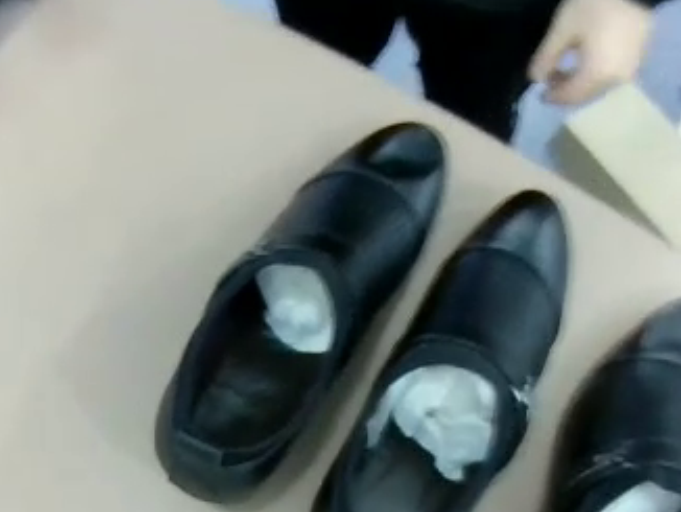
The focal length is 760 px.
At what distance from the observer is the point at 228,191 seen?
0.492m

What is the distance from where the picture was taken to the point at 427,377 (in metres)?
0.385

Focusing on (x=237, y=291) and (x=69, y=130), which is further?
(x=69, y=130)

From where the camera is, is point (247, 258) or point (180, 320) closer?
point (247, 258)

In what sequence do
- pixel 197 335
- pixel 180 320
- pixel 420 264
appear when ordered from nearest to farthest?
1. pixel 197 335
2. pixel 180 320
3. pixel 420 264

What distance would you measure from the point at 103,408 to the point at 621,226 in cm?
36.8

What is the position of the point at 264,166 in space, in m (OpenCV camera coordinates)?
(-0.050, -0.060, 0.502)

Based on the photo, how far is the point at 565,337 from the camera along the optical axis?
475 millimetres

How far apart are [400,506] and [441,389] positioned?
2.69 inches

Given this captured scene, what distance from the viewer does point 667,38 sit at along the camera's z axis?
5.938 ft

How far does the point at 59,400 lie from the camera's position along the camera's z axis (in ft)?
1.399

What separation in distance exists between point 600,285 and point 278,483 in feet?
0.823

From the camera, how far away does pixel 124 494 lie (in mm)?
408

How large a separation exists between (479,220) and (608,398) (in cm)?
14.8

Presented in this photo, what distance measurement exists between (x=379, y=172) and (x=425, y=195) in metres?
0.031

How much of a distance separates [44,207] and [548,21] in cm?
54.8

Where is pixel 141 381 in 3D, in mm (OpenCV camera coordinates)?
(-119, 73, 436)

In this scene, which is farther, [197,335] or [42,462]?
[42,462]

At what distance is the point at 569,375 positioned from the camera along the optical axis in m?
0.466

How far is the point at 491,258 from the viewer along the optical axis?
44.0 centimetres

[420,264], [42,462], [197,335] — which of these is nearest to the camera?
[197,335]

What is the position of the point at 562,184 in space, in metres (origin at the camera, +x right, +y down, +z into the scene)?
(0.157, -0.053, 0.520)

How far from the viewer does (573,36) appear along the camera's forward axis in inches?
26.85
